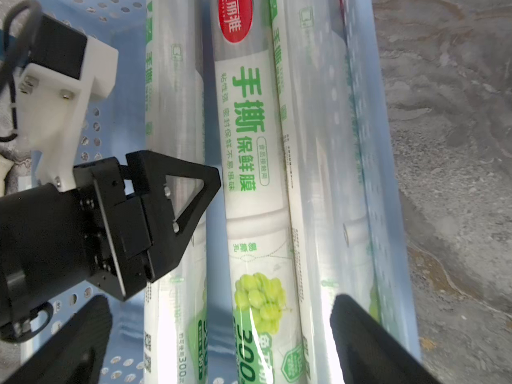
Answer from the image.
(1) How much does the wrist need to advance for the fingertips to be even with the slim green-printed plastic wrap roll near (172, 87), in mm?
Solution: 142 mm
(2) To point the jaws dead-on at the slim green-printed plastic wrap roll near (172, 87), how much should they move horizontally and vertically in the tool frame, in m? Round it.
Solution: 0.04 m left, 0.04 m up
